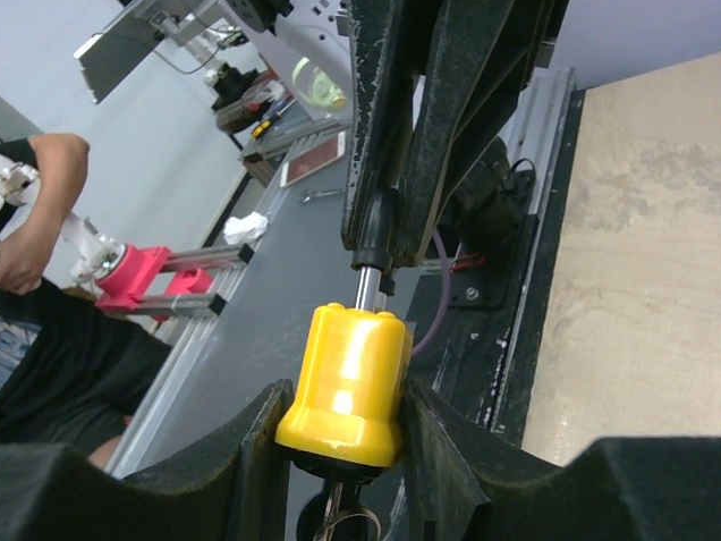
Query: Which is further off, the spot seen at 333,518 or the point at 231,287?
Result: The point at 231,287.
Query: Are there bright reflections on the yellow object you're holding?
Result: Yes, its glossy yellow surface shows bright highlights from the light.
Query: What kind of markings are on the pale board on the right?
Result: Faint, blotchy stains
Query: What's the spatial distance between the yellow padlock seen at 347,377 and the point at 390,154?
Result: 6.3 centimetres.
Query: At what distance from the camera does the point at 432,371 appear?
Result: 51.4 centimetres.
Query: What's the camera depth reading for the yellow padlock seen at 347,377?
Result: 11.4 centimetres.
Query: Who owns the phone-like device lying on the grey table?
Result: I can't tell who owns it from what I can see.
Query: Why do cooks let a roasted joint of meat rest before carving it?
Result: Resting helps the meat hold on to its juices when it's cut.
